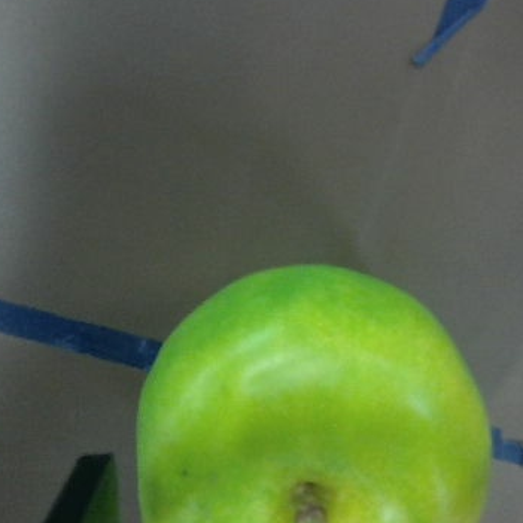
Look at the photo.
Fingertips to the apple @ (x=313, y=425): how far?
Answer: 3.0 centimeters.
